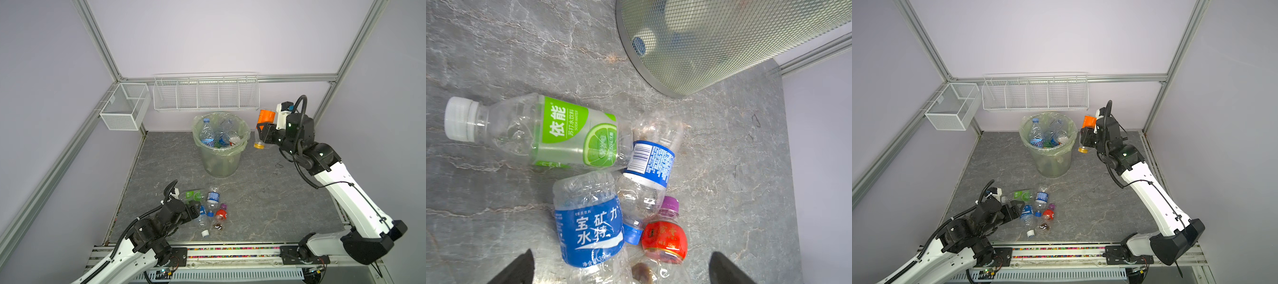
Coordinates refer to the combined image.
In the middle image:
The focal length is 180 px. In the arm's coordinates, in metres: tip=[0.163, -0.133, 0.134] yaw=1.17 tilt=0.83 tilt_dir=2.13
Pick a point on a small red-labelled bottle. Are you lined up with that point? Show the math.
Small red-labelled bottle: at (664, 240)
Spot straight below the gripper: (566, 238)
Gap right in the image ~ 0.121 m
Gap up in the image ~ -0.016 m
Image right, in the arm's axes = (cos(yaw), sin(yaw)) = (cos(1.17), sin(1.17)) = (0.390, 0.921)
Image up, in the arm's axes = (-sin(yaw), cos(yaw)) = (-0.921, 0.390)
Move = gap right * image right + gap up * image up = 0.121 * (0.390, 0.921) + (-0.016) * (-0.921, 0.390) = (0.062, 0.105) m
Target = tip + move = (0.163, -0.133) + (0.062, 0.105) = (0.225, -0.028) m
Distance to move = sqrt(0.062**2 + 0.105**2) = 0.122 m
Lined up (within 0.02 m)? 0.122 >= 0.02, so no
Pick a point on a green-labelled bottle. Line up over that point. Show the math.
Green-labelled bottle: at (567, 132)
Spot straight below the gripper: (566, 238)
Gap right in the image ~ -0.006 m
Gap up in the image ~ 0.086 m
Image right, in the arm's axes = (cos(yaw), sin(yaw)) = (cos(1.17), sin(1.17)) = (0.390, 0.921)
Image up, in the arm's axes = (-sin(yaw), cos(yaw)) = (-0.921, 0.390)
Move = gap right * image right + gap up * image up = -0.006 * (0.390, 0.921) + 0.086 * (-0.921, 0.390) = (-0.082, 0.028) m
Target = tip + move = (0.163, -0.133) + (-0.082, 0.028) = (0.081, -0.105) m
Distance to move = sqrt((-0.082)**2 + 0.028**2) = 0.087 m
Lined up before the move (within 0.02 m)? 0.087 >= 0.02, so no
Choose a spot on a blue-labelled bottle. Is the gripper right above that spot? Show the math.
Blue-labelled bottle: at (592, 231)
Spot straight below the gripper: (566, 238)
Gap right in the image ~ 0.018 m
Gap up in the image ~ 0.006 m
Image right, in the arm's axes = (cos(yaw), sin(yaw)) = (cos(1.17), sin(1.17)) = (0.390, 0.921)
Image up, in the arm's axes = (-sin(yaw), cos(yaw)) = (-0.921, 0.390)
Move = gap right * image right + gap up * image up = 0.018 * (0.390, 0.921) + 0.006 * (-0.921, 0.390) = (0.001, 0.019) m
Target = tip + move = (0.163, -0.133) + (0.001, 0.019) = (0.164, -0.114) m
Distance to move = sqrt(0.001**2 + 0.019**2) = 0.019 m
Lined up (within 0.02 m)? 0.019 < 0.02, so yes
